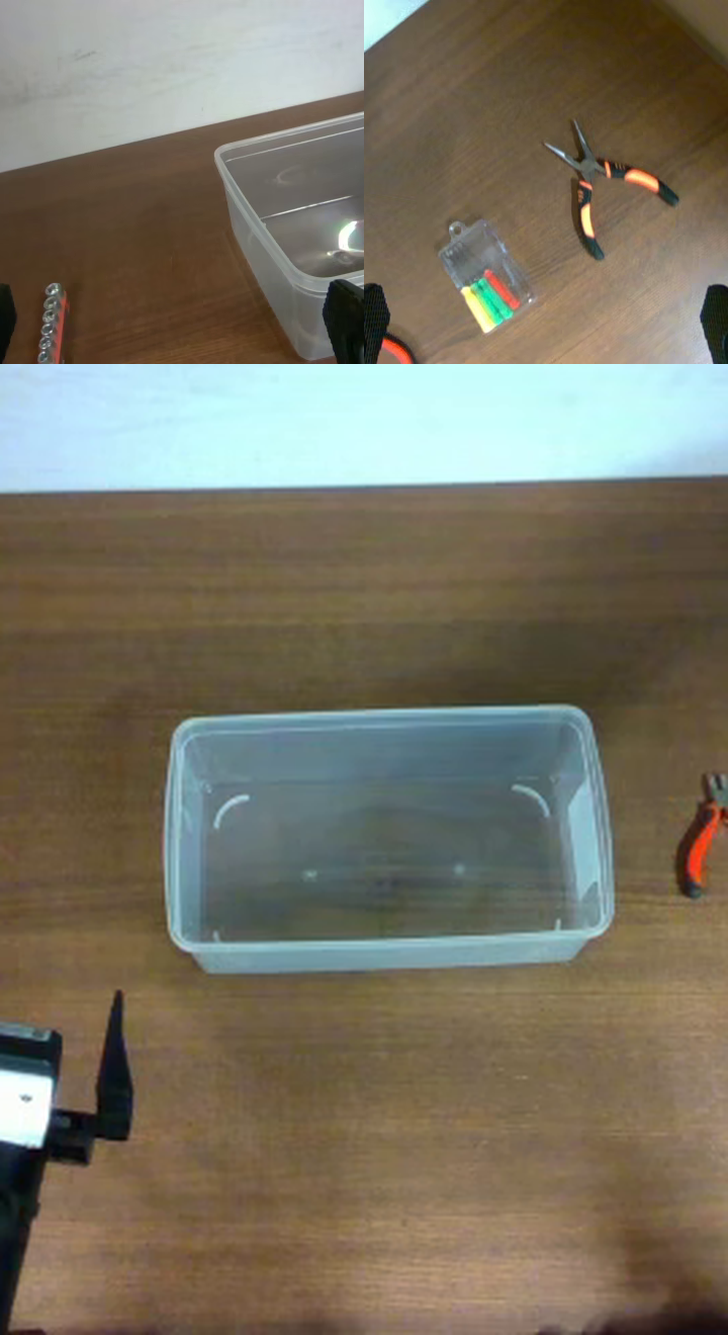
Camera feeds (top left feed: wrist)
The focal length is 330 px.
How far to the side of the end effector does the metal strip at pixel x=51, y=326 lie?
Left by 10.2 cm.
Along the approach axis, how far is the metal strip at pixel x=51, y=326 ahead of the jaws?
12.5 cm.
